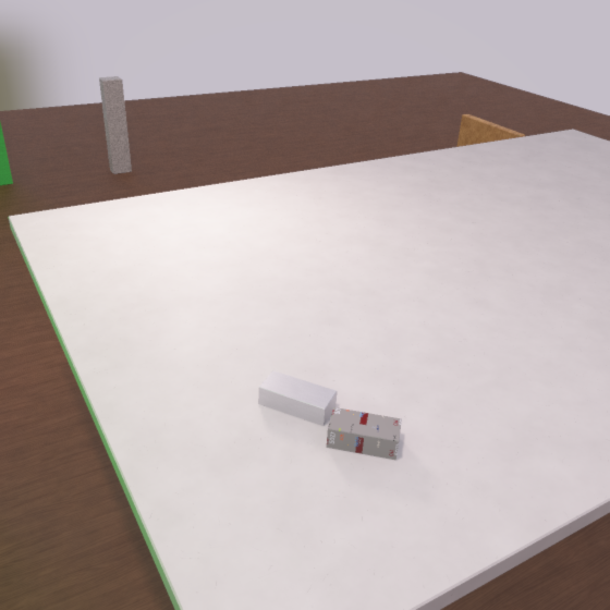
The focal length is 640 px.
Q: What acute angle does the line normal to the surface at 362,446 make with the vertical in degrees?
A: 90
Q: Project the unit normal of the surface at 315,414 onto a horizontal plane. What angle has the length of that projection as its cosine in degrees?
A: 0
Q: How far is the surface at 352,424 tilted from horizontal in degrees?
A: 0
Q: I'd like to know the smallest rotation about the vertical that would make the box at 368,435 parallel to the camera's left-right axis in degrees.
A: 12
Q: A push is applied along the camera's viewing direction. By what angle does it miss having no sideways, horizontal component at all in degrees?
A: 59
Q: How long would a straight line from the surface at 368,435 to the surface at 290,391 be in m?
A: 0.13
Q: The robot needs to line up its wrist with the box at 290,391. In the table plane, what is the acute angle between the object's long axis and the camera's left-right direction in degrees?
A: 25
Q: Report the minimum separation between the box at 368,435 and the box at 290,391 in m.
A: 0.01
